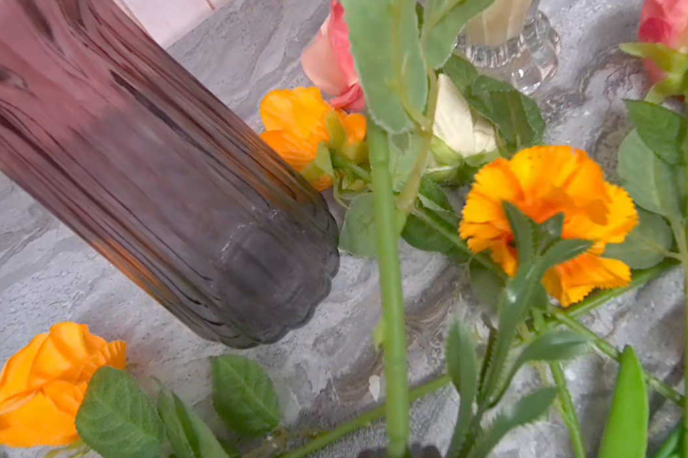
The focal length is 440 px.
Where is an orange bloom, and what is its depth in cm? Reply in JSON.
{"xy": [28, 412], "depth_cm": 22.1}
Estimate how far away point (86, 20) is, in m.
0.125
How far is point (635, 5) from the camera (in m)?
0.317
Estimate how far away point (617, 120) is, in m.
0.280
